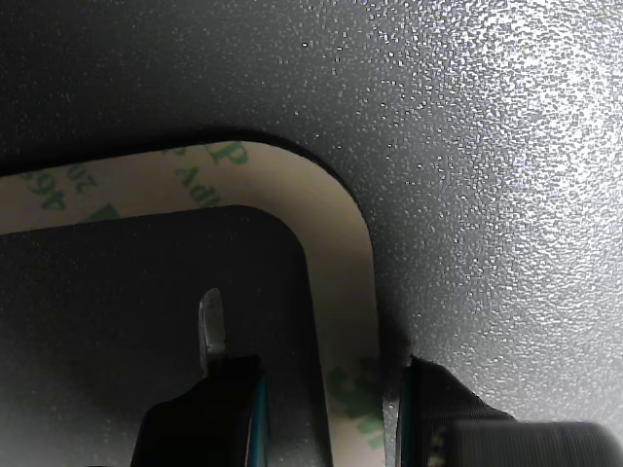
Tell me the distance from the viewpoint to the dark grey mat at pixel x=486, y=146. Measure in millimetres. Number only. 112
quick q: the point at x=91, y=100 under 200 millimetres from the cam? Yes
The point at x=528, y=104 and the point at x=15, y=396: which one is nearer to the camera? point at x=528, y=104
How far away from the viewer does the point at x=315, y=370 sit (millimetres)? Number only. 129
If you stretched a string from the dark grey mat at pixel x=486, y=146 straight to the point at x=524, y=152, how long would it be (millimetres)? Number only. 7
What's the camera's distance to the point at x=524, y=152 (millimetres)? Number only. 112
